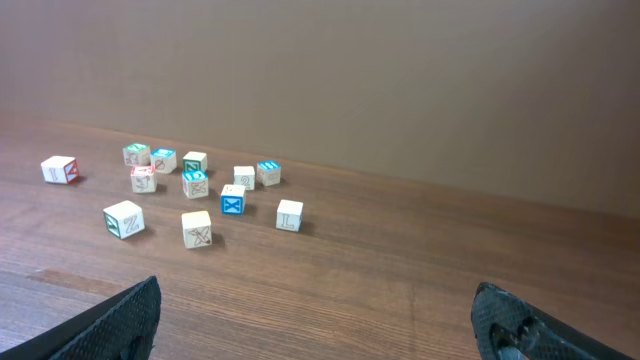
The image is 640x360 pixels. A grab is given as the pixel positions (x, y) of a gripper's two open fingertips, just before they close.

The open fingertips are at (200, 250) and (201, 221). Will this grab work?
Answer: Yes

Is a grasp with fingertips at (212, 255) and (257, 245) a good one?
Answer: No

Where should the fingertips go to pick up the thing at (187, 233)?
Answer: [[173, 239], [219, 232]]

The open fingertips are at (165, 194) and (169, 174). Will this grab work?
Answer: No

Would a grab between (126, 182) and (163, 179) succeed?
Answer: Yes

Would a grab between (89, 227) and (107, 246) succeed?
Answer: No

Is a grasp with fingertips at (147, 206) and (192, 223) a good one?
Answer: No

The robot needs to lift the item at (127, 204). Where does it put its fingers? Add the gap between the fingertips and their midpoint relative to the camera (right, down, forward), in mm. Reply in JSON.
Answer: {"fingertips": [[89, 240], [161, 218]], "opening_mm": 79, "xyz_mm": [-224, 59, 382]}

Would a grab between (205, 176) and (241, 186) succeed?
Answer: No

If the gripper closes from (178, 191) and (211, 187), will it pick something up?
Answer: Yes

